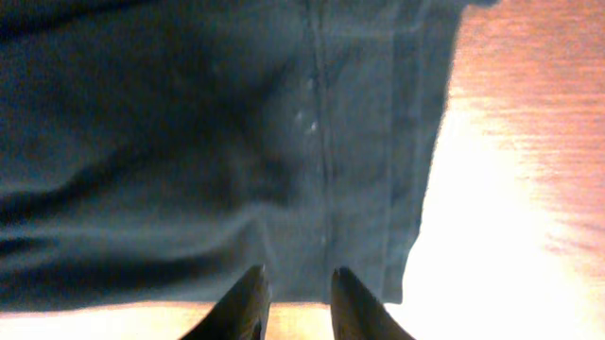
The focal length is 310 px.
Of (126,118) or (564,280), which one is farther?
(564,280)

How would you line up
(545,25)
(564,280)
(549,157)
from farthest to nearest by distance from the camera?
(564,280) → (549,157) → (545,25)

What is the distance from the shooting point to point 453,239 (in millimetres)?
132

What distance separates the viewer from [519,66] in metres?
0.10

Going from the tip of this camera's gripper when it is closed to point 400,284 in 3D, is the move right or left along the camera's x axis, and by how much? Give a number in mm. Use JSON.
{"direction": "right", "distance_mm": 47}

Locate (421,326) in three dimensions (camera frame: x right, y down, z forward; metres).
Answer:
(0.062, 0.080, 0.155)

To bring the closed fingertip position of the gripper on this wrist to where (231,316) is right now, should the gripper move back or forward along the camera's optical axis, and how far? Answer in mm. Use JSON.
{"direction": "back", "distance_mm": 33}

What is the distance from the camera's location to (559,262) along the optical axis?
0.465 feet

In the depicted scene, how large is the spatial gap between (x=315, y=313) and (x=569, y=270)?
0.12 metres

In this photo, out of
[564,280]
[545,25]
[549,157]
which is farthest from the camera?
[564,280]

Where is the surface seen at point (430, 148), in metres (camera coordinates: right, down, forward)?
(0.049, -0.008, 0.114)

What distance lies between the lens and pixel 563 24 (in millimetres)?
97

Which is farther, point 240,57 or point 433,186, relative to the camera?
point 433,186

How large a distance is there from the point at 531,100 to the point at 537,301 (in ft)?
0.35

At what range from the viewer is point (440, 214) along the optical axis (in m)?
0.13

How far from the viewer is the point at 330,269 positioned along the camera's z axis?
135 millimetres

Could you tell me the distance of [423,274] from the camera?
0.459 ft

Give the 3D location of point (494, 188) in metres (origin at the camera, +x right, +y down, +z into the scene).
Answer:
(0.078, 0.008, 0.122)

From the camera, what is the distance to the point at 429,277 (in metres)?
0.14

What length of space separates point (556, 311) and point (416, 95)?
144 mm

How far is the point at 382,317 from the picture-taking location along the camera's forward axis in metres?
0.06

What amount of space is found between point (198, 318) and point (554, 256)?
16.9 centimetres

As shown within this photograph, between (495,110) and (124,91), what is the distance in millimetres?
129

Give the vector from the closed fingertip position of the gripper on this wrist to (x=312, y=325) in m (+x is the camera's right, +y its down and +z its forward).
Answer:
(0.006, 0.042, 0.056)

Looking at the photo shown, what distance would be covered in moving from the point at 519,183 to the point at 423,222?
1.61 inches

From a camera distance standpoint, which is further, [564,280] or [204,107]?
[564,280]

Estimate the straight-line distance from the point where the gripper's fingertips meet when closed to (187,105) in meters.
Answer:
0.07
